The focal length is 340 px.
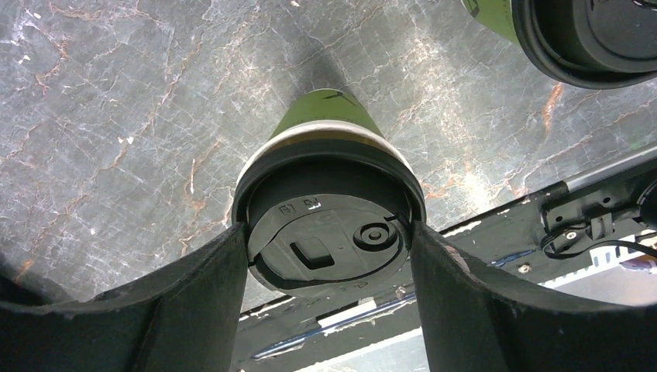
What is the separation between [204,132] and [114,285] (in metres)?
0.211

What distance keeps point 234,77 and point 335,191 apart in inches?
6.01

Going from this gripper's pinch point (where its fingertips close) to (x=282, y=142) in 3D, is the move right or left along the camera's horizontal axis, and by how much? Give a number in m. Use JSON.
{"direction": "left", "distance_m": 0.021}

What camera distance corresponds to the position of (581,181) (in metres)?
0.288

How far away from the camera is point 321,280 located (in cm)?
16.3

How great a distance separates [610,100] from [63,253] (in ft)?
1.613

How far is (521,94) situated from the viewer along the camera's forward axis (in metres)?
0.247

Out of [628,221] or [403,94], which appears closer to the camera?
[403,94]

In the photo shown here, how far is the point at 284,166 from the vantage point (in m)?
0.137

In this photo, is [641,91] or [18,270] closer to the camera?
[641,91]

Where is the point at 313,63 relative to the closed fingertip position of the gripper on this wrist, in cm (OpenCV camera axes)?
(-1.2, -10.5, 8.3)

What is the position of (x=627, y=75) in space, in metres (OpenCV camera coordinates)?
(0.114, -0.043, 0.128)

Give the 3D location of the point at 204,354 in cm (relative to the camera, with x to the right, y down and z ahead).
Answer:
(-3.6, 4.7, 9.3)

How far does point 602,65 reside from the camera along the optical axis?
0.120 m

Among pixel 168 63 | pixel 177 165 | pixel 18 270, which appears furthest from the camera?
pixel 18 270

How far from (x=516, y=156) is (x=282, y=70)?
199 millimetres

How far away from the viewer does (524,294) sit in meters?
0.070

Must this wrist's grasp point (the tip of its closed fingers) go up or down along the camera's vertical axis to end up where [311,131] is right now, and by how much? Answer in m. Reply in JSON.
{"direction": "up", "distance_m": 0.043}

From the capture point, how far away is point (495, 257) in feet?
1.085

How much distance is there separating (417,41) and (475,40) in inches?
1.57

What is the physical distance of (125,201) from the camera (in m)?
0.289

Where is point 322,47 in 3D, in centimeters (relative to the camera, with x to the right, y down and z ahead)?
(-0.8, -9.5, 22.8)

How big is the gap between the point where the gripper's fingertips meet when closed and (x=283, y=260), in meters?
0.025

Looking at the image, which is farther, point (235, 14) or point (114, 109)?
point (114, 109)

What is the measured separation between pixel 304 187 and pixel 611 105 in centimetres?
26.3

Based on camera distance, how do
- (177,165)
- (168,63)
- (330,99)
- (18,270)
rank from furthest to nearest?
(18,270)
(177,165)
(168,63)
(330,99)

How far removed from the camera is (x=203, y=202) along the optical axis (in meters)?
0.291
